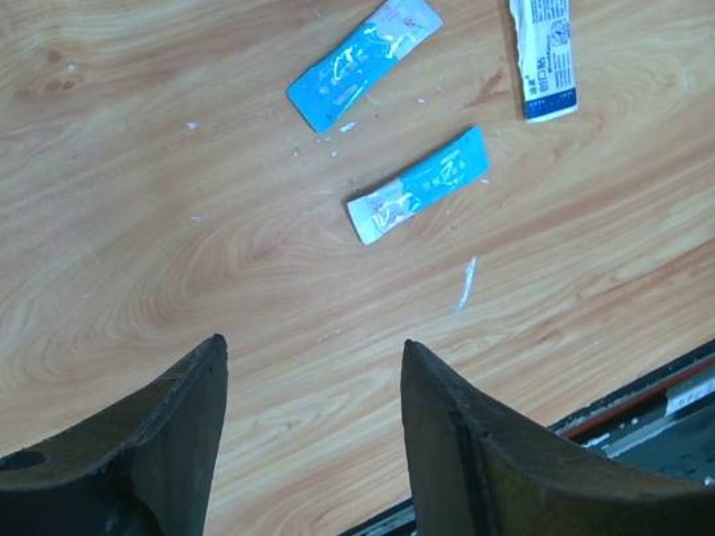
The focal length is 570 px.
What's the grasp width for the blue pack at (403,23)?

2.2 centimetres

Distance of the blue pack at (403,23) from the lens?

25.2 centimetres

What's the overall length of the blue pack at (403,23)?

7.4 centimetres

